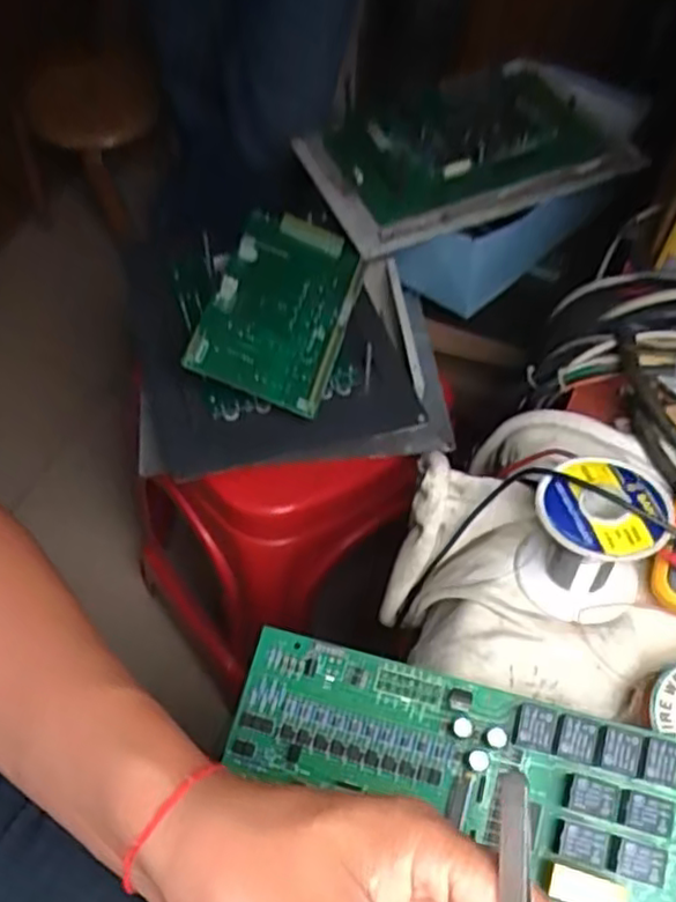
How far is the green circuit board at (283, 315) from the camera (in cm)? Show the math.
Edges: (316, 224), (245, 394)
Actual span ≈ 16.3 cm
Span in pixels = √((316 − 245)² + (394 − 224)²) = 184 px
Focal length ≈ 760 px
Distance from the camera = focal length × actual span / span in pixels = 760 × 16.3 / 184 = 67.3 cm
